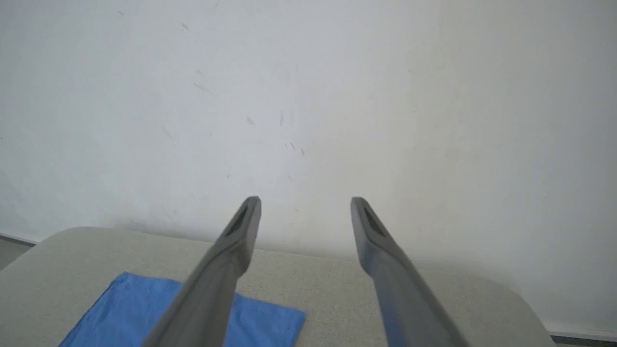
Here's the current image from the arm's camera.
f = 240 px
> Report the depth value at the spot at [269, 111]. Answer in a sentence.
From where the picture was taken, the spot at [269, 111] is about 0.419 metres away.
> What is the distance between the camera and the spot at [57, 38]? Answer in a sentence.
The estimated depth of the spot at [57, 38] from the camera is 0.439 metres.
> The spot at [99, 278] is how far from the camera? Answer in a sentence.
The spot at [99, 278] appears at a camera distance of 0.449 metres.
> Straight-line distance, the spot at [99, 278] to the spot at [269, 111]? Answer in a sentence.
The spot at [269, 111] lies at a distance from the spot at [99, 278] of about 0.464 metres.
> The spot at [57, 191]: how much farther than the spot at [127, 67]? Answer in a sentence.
Relative to the spot at [127, 67], the spot at [57, 191] is further back by 0.299 metres.
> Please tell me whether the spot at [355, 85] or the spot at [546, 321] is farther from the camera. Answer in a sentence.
Depth comparison of the spot at [355, 85] and the spot at [546, 321]: the farther is the spot at [546, 321].
